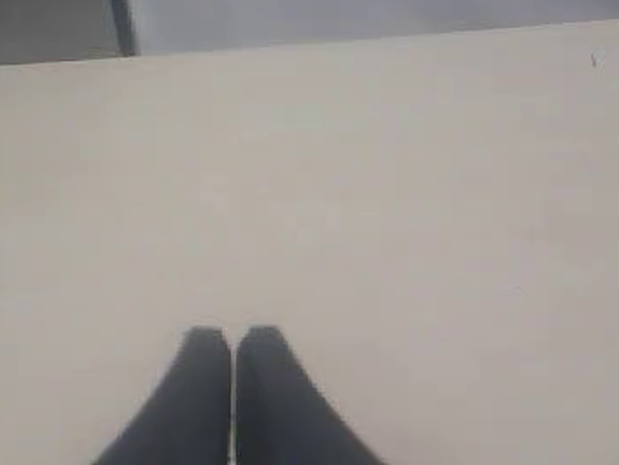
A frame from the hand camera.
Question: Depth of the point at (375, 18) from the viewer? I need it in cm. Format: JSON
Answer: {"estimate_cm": 97.6}

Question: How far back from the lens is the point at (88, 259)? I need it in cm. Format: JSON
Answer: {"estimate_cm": 45.0}

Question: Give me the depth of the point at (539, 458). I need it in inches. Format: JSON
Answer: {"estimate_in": 13.2}

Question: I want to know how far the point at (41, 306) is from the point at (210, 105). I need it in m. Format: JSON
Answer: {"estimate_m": 0.213}

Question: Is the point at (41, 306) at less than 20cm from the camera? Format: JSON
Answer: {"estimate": false}

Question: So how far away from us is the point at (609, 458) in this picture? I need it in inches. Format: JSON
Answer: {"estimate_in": 13.2}

